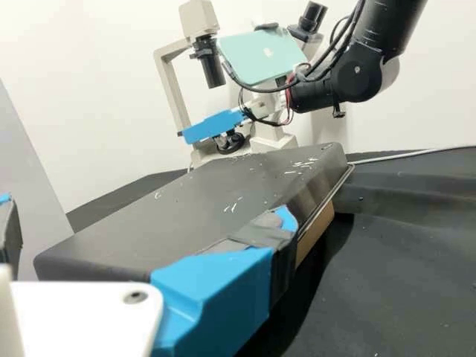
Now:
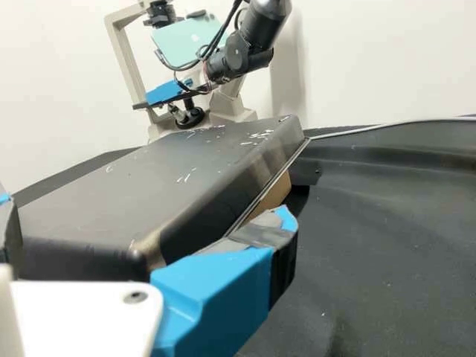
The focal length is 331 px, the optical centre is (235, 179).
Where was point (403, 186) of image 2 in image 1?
[456, 217]
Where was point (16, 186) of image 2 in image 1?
[71, 203]
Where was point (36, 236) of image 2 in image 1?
[98, 261]
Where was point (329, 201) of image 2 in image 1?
[375, 231]
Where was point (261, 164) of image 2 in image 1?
[306, 194]
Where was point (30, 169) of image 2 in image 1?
[81, 190]
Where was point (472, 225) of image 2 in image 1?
out of view
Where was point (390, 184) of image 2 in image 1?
[442, 215]
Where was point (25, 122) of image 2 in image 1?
[79, 147]
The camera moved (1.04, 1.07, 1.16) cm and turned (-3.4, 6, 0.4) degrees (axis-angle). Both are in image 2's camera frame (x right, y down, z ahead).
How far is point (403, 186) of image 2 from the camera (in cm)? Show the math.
Same point in image 1: (456, 217)
Lens distortion: too large to triangulate
Depth by eye ~ 43.4 cm
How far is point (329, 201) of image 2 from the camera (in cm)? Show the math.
Same point in image 1: (375, 231)
Lens distortion: small
Without the rotation = (375, 231) rotated by (3.4, -6, -0.4) degrees = (335, 209)
Shift in y = 209 - 201 = 8 px, too small to triangulate
Depth by eye ~ 44.7 cm
